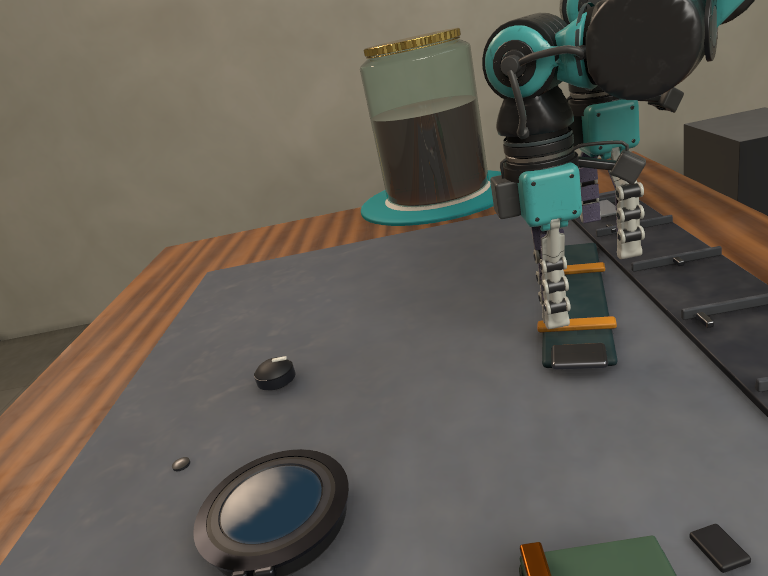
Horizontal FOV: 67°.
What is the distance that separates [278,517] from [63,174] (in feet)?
9.454

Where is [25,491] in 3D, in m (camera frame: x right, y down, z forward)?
(-0.388, 0.221, 0.632)

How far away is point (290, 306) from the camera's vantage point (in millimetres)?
909

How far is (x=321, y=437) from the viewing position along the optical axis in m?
0.592

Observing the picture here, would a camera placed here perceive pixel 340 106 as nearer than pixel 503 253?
No

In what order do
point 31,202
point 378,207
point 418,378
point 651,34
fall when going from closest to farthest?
point 651,34 → point 418,378 → point 378,207 → point 31,202

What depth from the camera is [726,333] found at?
0.594 metres

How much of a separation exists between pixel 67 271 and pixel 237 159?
3.638 ft

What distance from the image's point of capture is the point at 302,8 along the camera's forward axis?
8.351 ft

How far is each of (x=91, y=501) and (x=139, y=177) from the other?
8.377ft

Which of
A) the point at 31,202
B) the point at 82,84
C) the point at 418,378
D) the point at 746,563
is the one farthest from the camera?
the point at 31,202

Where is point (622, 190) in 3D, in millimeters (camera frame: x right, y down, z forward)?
(242, -99, 591)

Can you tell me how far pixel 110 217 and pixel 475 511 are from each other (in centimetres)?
290.2

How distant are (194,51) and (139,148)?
21.06 inches

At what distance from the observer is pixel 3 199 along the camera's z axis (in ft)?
9.461

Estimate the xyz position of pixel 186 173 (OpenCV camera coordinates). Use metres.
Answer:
(-0.960, -0.557, 2.837)

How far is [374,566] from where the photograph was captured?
0.436 metres

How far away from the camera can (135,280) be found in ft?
4.035

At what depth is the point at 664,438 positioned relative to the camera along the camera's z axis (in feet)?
1.617

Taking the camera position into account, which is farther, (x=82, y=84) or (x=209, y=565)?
(x=82, y=84)

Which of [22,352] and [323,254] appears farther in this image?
[22,352]

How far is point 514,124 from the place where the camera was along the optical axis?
521 millimetres

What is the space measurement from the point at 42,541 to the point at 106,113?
261.1 cm
